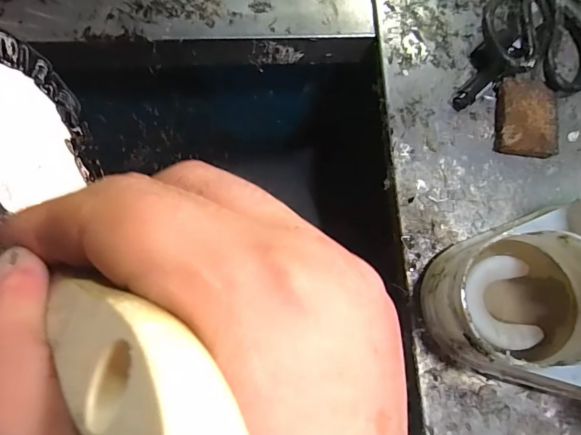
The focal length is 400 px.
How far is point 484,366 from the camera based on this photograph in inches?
11.62

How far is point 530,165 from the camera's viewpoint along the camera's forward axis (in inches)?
14.01

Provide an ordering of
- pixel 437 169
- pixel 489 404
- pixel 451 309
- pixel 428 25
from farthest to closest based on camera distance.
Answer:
1. pixel 428 25
2. pixel 437 169
3. pixel 489 404
4. pixel 451 309

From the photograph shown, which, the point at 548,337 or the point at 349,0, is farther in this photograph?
the point at 349,0

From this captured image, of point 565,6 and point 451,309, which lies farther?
point 565,6

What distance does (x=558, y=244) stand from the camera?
26.6cm

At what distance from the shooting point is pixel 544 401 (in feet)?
1.001

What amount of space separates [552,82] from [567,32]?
0.069 m

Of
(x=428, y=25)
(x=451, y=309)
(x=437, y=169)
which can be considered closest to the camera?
(x=451, y=309)

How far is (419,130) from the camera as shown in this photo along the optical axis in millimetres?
362

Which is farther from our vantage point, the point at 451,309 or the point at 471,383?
the point at 471,383

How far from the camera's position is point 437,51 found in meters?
0.384

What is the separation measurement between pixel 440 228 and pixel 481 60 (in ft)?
0.535

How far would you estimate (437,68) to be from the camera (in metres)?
0.379

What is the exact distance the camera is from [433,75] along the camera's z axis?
37.6 centimetres

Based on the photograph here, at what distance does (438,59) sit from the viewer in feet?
1.250

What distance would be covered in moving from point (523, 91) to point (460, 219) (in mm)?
132

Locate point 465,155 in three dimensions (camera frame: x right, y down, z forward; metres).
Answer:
(0.154, -0.055, 0.355)

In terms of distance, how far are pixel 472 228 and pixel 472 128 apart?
3.64 inches

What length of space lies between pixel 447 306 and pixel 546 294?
0.086m

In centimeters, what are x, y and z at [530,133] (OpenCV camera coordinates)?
(20.7, -7.2, 34.9)

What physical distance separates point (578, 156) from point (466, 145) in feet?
0.327

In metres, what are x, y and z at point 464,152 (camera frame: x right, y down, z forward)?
(0.153, -0.057, 0.356)
